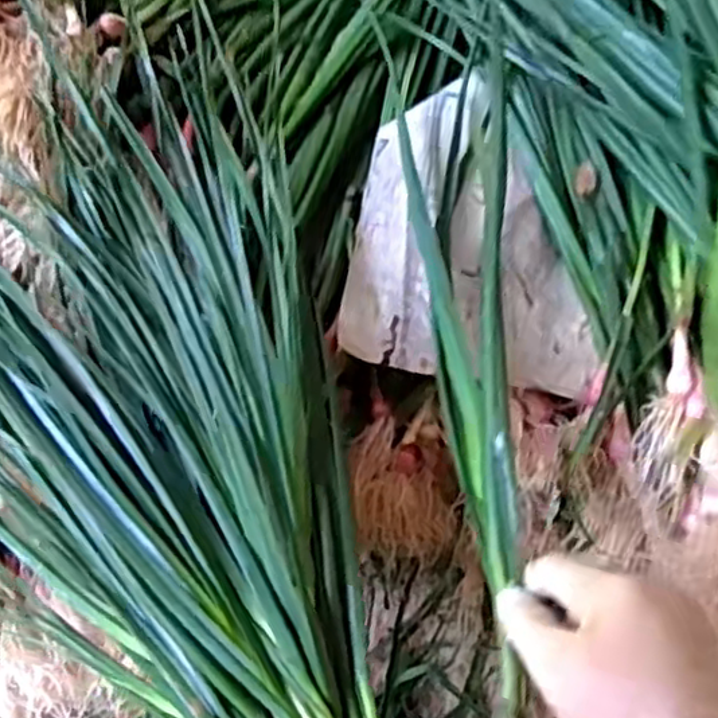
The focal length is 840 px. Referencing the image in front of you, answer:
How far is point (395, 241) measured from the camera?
1.798ft

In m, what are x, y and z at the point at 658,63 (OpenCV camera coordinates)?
(0.168, -0.161, 0.562)

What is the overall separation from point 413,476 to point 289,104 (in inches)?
10.26

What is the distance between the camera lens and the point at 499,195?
0.49m

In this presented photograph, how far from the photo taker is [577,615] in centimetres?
36.6

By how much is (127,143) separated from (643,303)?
0.32 metres

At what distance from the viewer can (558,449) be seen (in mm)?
542

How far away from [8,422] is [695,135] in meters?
0.42

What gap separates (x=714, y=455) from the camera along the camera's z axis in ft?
1.61

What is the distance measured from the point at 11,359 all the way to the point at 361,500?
0.749 feet

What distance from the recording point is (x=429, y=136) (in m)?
0.58

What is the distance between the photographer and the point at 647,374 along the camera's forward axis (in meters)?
0.53

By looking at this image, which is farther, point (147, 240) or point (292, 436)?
point (147, 240)

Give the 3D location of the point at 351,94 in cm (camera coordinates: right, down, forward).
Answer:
(-1.0, -16.8, 61.6)

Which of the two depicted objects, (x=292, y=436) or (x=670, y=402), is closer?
(x=292, y=436)

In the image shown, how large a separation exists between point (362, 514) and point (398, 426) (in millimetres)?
60

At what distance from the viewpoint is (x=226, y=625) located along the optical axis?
0.40 m

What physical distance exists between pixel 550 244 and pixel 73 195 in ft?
0.99

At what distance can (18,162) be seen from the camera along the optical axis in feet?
1.62

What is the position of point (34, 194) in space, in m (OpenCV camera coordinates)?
(-0.186, -0.090, 0.489)
